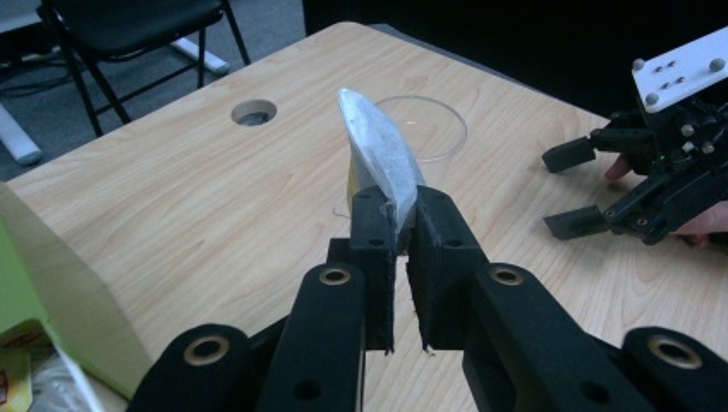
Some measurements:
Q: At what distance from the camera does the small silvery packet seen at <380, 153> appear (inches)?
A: About 4.5 inches from the camera.
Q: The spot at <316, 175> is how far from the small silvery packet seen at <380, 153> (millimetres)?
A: Approximately 240 millimetres.
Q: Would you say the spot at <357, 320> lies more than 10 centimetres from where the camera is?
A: nope
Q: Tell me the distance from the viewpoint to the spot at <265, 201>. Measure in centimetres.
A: Roughly 32.5 centimetres.
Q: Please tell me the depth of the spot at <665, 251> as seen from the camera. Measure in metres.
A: Maybe 0.298 metres.
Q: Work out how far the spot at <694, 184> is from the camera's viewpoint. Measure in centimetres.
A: 23.6 centimetres, roughly.
